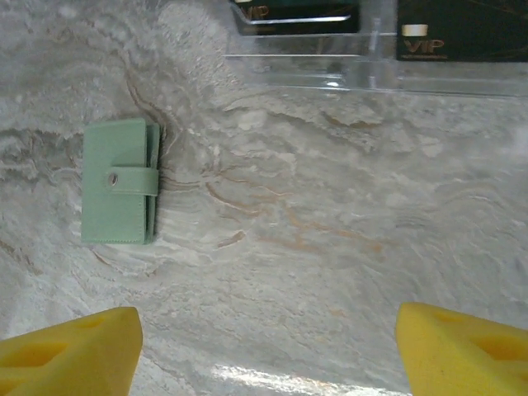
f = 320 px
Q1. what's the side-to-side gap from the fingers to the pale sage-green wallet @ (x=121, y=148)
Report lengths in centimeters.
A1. left by 12 centimeters

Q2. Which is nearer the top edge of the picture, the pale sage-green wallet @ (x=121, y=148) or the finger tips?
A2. the pale sage-green wallet @ (x=121, y=148)

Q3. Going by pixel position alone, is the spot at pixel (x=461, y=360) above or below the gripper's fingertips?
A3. below

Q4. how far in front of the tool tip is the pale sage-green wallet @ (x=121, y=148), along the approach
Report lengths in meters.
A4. 0.19 meters

